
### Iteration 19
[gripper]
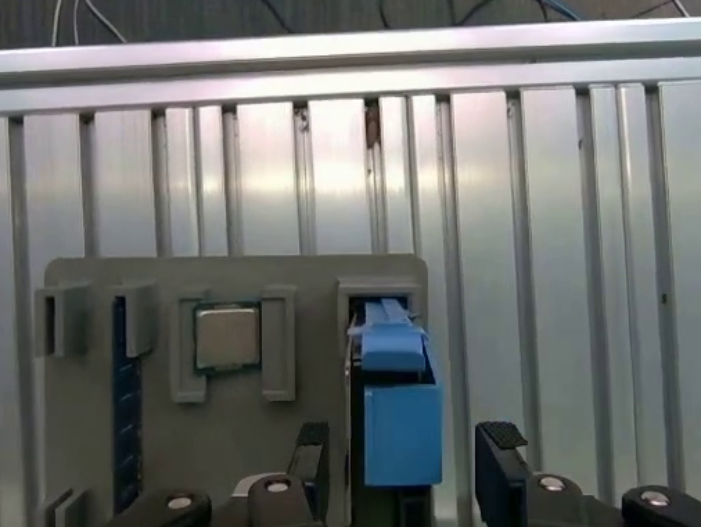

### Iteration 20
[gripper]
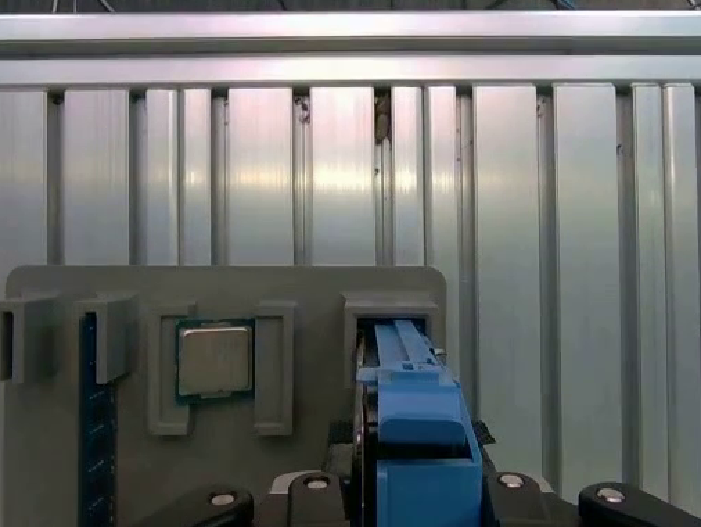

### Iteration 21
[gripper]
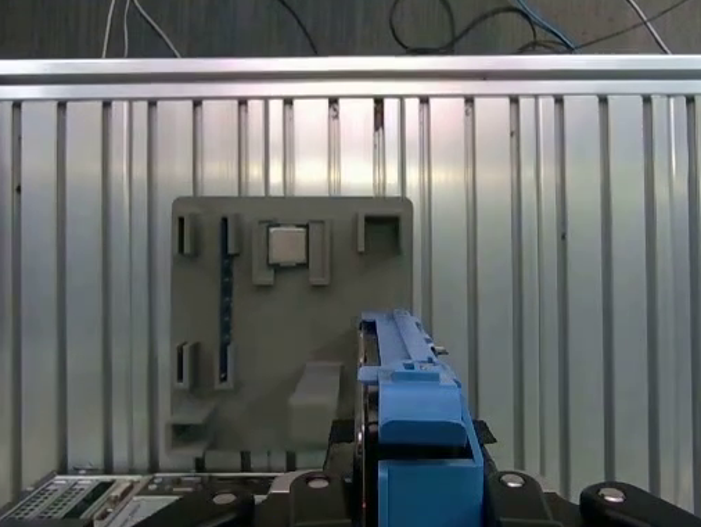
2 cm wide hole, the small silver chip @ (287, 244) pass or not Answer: no
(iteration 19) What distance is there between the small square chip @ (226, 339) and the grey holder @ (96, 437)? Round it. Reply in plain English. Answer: Estimated: 9 cm.
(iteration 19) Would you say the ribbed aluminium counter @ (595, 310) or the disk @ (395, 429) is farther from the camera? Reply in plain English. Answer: The ribbed aluminium counter is the more distant one.
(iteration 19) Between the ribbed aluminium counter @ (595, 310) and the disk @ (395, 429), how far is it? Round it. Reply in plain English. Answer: Around 20 cm, point to point.
